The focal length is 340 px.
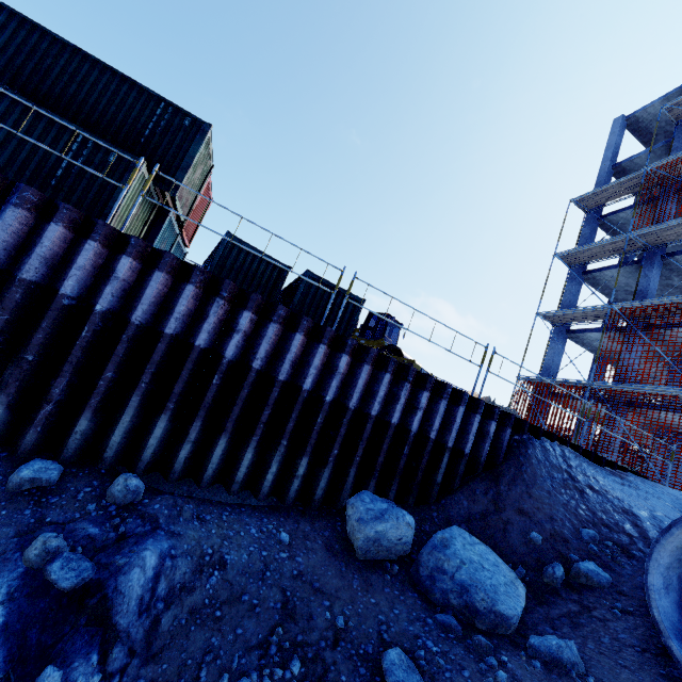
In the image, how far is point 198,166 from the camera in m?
11.4

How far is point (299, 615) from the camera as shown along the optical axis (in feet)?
13.4

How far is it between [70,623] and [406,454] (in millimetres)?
5449

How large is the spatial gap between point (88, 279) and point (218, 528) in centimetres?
423

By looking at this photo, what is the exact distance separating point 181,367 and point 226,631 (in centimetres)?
360

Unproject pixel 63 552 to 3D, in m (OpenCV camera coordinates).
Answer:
(-2.98, 2.27, 3.66)

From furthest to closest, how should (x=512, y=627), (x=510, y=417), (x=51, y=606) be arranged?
(x=510, y=417) → (x=512, y=627) → (x=51, y=606)

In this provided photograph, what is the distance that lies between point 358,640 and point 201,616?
5.86 feet

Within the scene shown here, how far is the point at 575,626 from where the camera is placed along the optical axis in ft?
15.4

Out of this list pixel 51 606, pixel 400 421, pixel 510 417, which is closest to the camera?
pixel 51 606

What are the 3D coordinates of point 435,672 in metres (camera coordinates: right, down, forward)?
(1.00, 3.52, 3.62)

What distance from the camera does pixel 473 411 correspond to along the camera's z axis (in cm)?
773

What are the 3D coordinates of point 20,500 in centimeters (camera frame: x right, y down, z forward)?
(-399, 199, 425)

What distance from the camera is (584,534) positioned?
6.28 metres

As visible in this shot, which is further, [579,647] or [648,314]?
[648,314]

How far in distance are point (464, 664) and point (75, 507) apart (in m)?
5.01

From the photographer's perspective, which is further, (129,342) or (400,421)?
(400,421)

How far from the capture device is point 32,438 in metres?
4.87

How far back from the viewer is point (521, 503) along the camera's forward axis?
6.89 metres

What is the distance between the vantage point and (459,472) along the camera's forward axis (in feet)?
24.5

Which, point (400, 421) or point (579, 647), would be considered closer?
point (579, 647)

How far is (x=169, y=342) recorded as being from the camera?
5562mm

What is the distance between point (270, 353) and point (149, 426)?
88.2 inches
